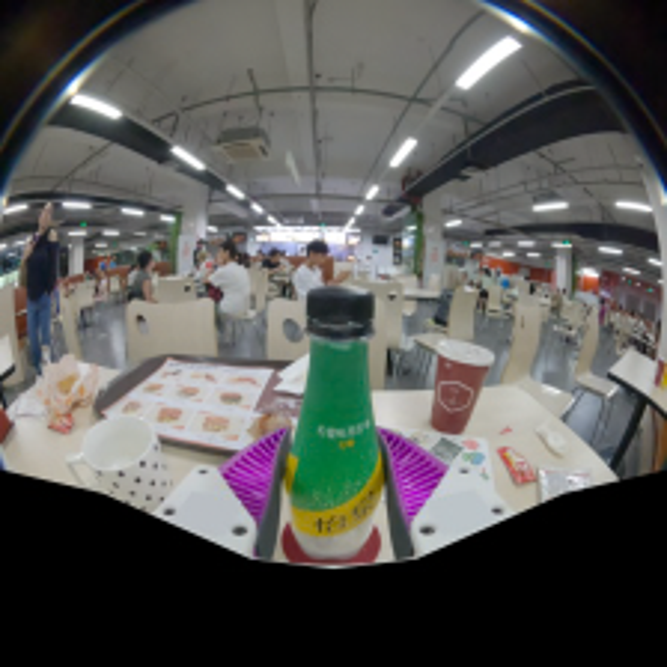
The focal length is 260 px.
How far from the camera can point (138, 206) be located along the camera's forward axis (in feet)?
16.713

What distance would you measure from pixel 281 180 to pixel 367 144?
2.846 metres

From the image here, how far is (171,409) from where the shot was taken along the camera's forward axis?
33.7cm

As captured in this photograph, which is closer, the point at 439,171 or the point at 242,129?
the point at 242,129

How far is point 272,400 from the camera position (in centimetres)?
40.2

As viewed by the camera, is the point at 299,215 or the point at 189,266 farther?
the point at 299,215

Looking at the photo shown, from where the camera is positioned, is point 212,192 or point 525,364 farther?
point 212,192

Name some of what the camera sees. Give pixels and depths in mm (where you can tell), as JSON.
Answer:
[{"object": "green plastic bottle", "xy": [334, 433], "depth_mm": 95}, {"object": "white patterned cup", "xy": [126, 454]}, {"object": "person", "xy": [43, 284]}, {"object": "food tray", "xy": [198, 403], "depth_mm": 366}, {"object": "red paper cup", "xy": [457, 382], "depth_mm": 309}, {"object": "table", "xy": [537, 418], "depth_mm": 342}]

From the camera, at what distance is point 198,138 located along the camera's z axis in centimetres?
325.6

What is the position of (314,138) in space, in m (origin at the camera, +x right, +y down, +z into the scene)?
(-0.397, -3.661, 3.888)

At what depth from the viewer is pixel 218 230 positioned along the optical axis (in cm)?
684.1

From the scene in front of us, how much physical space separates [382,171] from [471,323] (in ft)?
16.721

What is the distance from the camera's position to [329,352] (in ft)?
0.305

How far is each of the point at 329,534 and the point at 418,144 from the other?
5.511m

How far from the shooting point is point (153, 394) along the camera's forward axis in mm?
369

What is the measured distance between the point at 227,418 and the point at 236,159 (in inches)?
189.28

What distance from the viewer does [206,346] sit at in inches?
26.85

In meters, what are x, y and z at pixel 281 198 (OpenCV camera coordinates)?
(-1.582, -3.951, 6.829)
